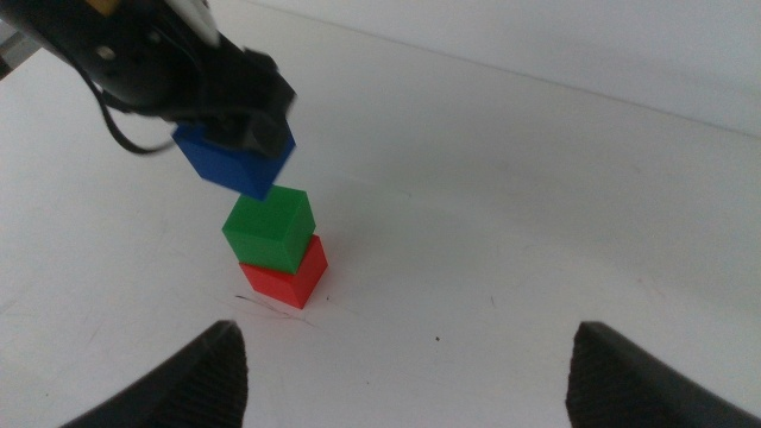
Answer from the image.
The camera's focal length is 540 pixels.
Give me the width of the green block located at column 268, row 230, please. (in cm)
Answer: The span of the green block located at column 268, row 230 from edge to edge is 6.8 centimetres.
For this image, determine the depth of the green block located at column 268, row 230. (in cm)
Answer: The camera sees the green block located at column 268, row 230 at a depth of 40.4 centimetres.
